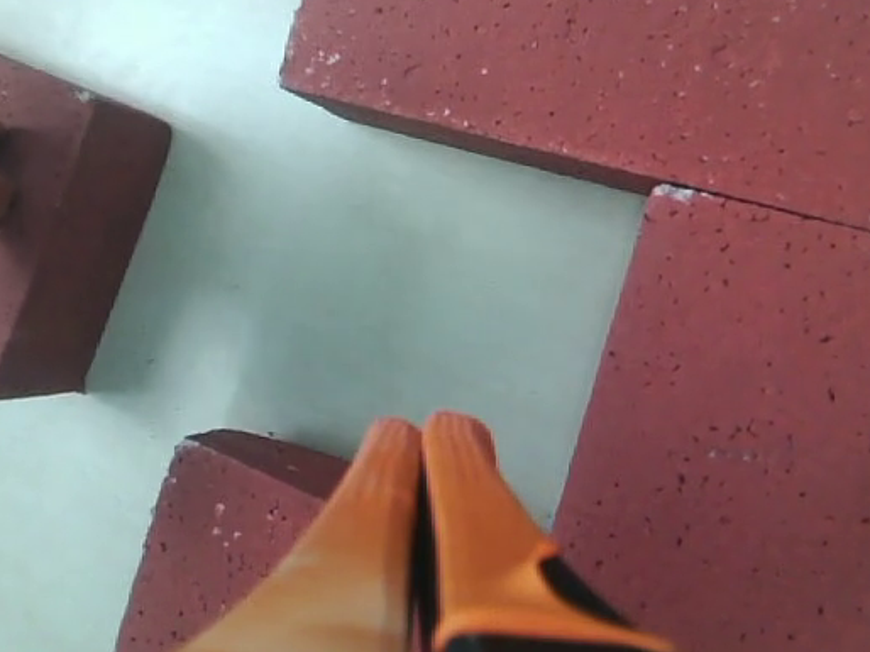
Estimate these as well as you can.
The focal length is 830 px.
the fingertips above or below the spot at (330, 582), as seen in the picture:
above
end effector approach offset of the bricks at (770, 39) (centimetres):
12
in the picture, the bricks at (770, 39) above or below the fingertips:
above
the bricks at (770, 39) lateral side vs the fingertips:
right
